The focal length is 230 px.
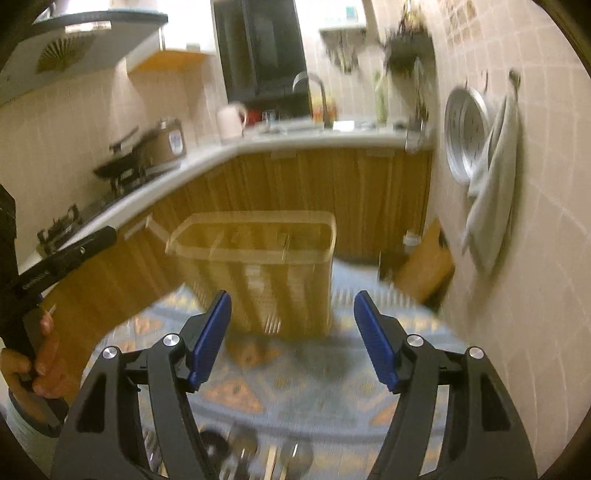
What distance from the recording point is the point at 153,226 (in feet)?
2.346

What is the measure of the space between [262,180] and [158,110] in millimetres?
912

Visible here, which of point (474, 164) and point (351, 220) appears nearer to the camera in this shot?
point (474, 164)

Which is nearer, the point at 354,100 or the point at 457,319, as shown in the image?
the point at 457,319

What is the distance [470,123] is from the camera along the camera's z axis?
0.440m

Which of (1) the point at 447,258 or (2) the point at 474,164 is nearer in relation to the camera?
(2) the point at 474,164

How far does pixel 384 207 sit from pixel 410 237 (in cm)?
21.5

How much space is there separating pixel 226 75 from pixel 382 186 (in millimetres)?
1539

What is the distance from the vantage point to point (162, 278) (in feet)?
2.519

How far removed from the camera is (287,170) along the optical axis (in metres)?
1.183

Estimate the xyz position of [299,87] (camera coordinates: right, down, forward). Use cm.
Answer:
(3.5, -113.5, 141.3)

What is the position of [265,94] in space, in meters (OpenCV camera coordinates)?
(-0.233, -1.145, 1.511)

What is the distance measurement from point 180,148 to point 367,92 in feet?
4.172

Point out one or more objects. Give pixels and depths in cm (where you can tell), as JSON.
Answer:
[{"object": "steel steamer tray", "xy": [465, 136], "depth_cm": 48.0}, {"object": "blue patterned mat", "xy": [314, 380], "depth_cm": 23.3}, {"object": "grey towel", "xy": [491, 192]}, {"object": "wooden board", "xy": [425, 266], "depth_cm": 84.2}]

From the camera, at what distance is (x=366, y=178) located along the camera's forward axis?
1083 mm

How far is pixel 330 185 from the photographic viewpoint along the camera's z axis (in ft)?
3.827

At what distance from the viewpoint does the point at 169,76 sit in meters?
1.128

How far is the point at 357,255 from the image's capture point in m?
1.380
